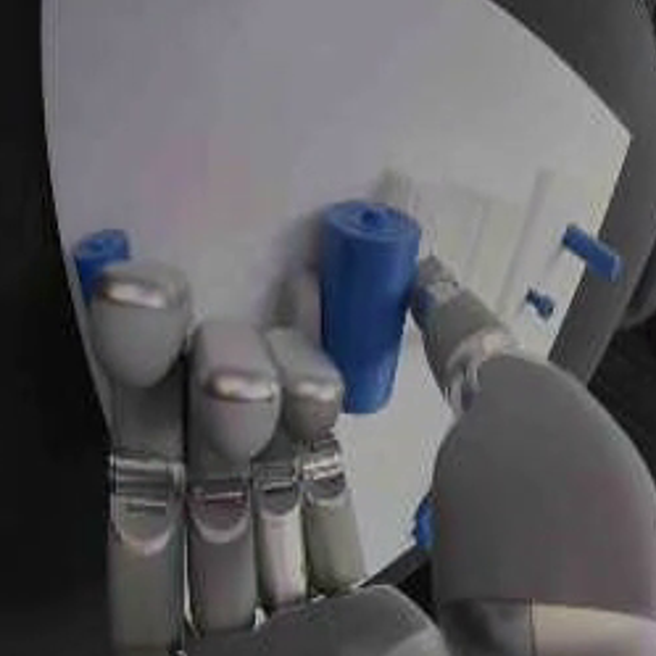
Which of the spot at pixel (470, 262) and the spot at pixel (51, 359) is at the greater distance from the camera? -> The spot at pixel (470, 262) is further away.
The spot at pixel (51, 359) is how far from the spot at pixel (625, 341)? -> Best guess: 2.958 meters.
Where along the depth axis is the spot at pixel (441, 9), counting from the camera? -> Around 0.108 meters.
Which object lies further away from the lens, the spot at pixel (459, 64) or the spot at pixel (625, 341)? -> The spot at pixel (625, 341) is more distant.
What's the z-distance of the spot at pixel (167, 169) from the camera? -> Around 0.092 meters.
